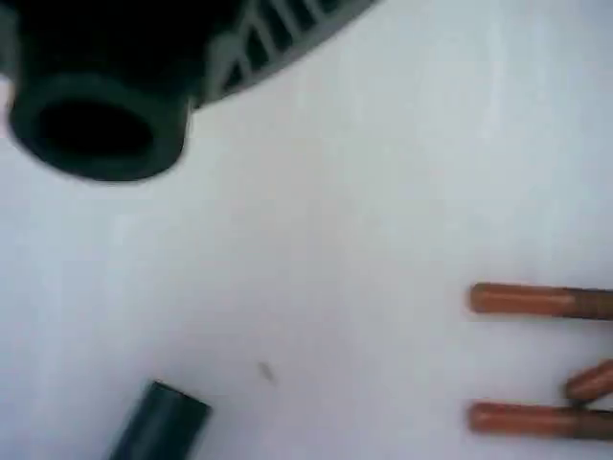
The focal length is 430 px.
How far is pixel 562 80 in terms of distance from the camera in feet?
0.754

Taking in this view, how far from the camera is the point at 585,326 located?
0.229 meters
